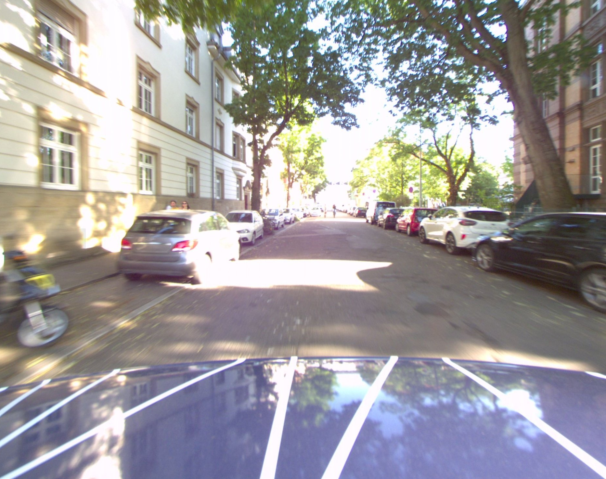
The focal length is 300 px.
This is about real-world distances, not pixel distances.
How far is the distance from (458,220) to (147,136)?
37.1 feet

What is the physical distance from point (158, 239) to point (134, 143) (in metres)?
6.65

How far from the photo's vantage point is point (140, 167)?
36.1ft

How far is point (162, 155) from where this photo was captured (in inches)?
476

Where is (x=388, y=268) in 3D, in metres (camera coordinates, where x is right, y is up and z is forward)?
(2.15, -0.71, 7.73)

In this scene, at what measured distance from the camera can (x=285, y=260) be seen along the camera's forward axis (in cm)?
925

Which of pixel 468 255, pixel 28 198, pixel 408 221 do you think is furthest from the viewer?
pixel 408 221

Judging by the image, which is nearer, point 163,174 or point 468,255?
point 468,255

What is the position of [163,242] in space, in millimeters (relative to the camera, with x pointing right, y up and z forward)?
(-2732, -47, 5703)

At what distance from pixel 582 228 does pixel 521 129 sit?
8.87m

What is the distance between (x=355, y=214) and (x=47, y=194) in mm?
37447

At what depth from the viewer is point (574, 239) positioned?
512 cm

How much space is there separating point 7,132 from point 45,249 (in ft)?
9.11

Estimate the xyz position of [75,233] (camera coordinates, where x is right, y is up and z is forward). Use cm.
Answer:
(-629, 18, 798)

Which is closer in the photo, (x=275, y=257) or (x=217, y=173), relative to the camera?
(x=275, y=257)

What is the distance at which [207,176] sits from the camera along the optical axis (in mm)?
16573

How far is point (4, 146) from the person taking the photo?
6.03m

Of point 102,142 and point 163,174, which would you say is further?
point 163,174

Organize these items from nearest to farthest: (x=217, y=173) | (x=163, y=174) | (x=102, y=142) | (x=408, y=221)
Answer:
(x=102, y=142), (x=163, y=174), (x=408, y=221), (x=217, y=173)

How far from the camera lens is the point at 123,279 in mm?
5763

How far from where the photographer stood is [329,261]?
28.8 ft

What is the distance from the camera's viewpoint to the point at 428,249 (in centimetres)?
1102

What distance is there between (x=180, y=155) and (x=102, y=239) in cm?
597
